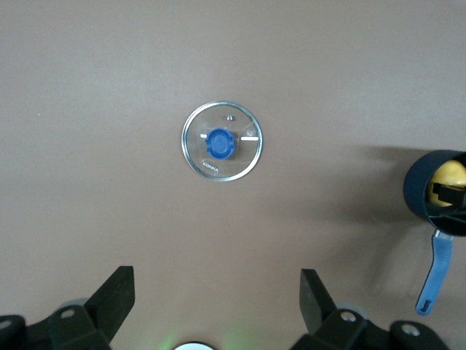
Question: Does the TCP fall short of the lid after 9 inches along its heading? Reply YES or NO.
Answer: YES

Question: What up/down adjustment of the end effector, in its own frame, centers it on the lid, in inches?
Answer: up by 3.9 inches

